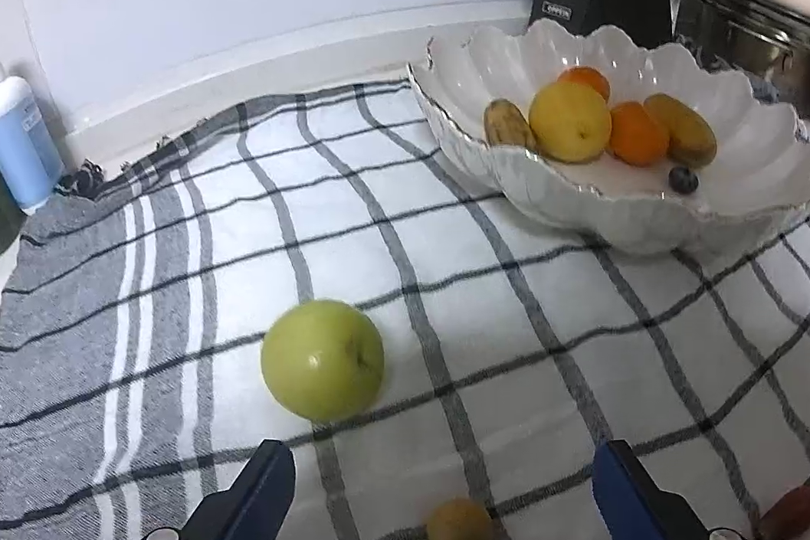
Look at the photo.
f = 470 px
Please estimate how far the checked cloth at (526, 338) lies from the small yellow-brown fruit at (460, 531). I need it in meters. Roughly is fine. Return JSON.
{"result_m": 0.10}
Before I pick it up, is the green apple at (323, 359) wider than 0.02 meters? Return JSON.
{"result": true}
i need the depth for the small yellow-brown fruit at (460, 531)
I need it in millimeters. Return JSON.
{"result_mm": 147}
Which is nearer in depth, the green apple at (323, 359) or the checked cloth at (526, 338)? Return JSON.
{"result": "green apple"}
